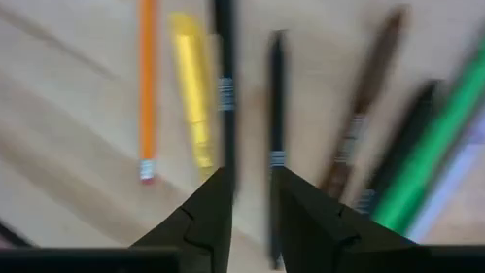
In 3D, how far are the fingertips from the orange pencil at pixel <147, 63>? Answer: 11.6 centimeters.
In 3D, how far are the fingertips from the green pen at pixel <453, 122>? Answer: 10.4 centimeters.
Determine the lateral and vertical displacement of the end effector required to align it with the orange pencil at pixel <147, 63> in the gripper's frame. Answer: Left: 5.8 centimeters; up: 2.6 centimeters.
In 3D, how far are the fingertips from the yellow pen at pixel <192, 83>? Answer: 8.9 centimeters.
